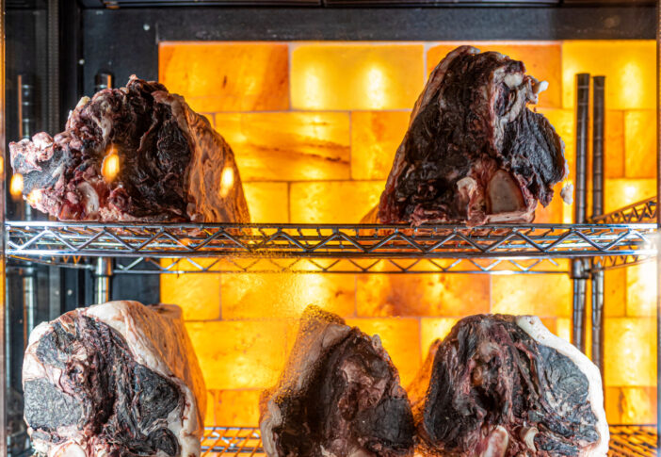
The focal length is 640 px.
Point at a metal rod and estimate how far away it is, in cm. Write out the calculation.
Location: (599, 209)
Opposite edges: (599, 76), (602, 376)
Apparent size = √((602 − 599)² + (376 − 76)²) = 300 px
Real size ≈ 48.0 cm
Depth = focal length × real size / apparent size = 640 × 48.0 / 300 = 102.4 cm
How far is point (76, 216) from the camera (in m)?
0.821
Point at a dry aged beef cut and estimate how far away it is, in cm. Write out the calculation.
Location: (141, 156)
Opposite edges: (11, 155), (237, 170)
Apparent size = √((237 − 11)² + (170 − 155)²) = 226 px
Real size ≈ 28.7 cm
Depth = focal length × real size / apparent size = 640 × 28.7 / 226 = 81.3 cm
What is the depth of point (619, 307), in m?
1.020
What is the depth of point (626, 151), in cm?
103.1
